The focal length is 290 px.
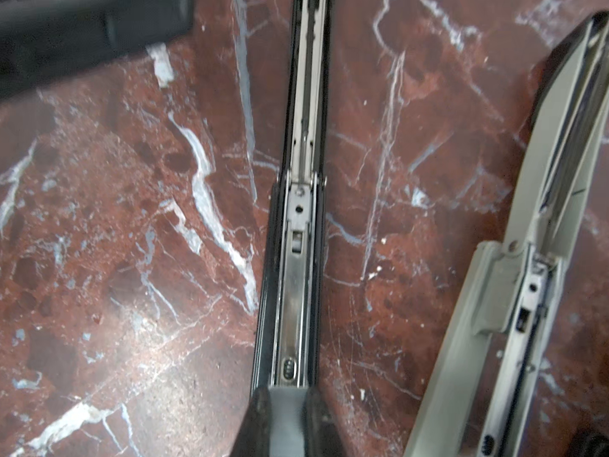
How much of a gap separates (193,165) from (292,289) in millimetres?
96

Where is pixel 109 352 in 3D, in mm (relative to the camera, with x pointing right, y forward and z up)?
(-109, 152, -65)

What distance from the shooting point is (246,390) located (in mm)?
153

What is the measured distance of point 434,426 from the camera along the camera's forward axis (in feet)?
0.490

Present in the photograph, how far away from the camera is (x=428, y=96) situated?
0.193m

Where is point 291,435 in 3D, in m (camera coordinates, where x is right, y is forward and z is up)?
(-0.005, 0.095, -0.065)

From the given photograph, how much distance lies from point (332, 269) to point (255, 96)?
113 mm

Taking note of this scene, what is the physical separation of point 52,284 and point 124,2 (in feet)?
0.563

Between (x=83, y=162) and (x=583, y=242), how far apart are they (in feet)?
0.998

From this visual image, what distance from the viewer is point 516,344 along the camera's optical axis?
0.142 m

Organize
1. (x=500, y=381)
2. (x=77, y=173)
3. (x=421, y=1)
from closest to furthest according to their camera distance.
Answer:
(x=500, y=381), (x=77, y=173), (x=421, y=1)

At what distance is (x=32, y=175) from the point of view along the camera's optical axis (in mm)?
166

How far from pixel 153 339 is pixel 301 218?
0.105 m

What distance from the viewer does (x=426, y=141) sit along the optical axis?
0.187m

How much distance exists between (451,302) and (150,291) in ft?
0.568

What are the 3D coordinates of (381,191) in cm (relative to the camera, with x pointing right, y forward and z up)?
(4.6, 17.9, 2.0)

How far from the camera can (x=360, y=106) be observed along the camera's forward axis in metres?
0.188

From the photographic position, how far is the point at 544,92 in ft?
0.610

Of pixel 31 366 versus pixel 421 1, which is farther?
pixel 421 1

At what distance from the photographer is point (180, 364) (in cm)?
15.3

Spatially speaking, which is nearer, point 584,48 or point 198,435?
point 198,435

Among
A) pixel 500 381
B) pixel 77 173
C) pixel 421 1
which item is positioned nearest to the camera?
pixel 500 381

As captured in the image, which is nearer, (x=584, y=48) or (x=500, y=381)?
(x=500, y=381)
